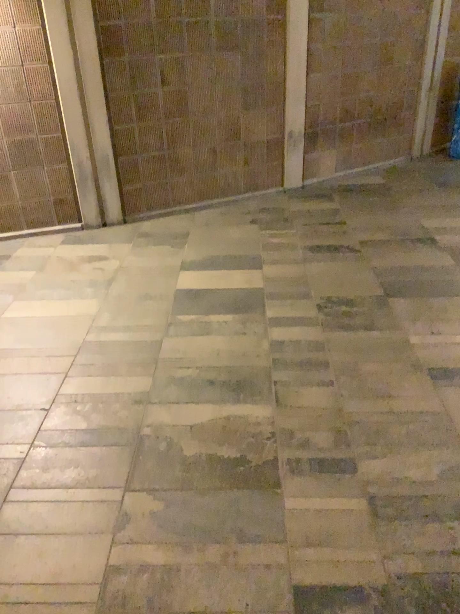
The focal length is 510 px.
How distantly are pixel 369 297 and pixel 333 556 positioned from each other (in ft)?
5.99

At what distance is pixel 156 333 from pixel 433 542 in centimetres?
177

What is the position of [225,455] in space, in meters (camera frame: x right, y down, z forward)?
(-0.02, 0.64, 2.08)

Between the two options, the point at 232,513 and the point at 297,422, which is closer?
the point at 232,513

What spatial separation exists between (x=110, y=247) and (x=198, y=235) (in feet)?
2.41

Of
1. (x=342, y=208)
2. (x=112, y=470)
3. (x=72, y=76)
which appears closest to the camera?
(x=112, y=470)

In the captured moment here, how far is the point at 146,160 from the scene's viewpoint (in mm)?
4469

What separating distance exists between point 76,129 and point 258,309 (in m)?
2.24

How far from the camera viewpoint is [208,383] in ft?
8.20

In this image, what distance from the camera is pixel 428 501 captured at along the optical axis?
1847 mm

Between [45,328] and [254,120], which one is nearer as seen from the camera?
[45,328]

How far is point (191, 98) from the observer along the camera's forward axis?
14.5 feet

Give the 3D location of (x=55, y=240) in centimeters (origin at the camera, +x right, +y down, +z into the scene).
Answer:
(-146, -51, 427)

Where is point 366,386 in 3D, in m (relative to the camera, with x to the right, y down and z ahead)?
(0.66, 0.41, 2.44)

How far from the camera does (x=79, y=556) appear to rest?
67.2 inches

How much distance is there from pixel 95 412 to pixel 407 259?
244cm

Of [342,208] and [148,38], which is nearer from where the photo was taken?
[148,38]

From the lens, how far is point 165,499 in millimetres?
1899

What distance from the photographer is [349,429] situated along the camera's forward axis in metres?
2.19

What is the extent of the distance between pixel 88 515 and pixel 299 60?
14.3ft

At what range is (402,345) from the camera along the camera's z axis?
8.88 ft

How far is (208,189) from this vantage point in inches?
193

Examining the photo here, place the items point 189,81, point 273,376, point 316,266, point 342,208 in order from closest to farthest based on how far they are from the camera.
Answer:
point 273,376, point 316,266, point 189,81, point 342,208
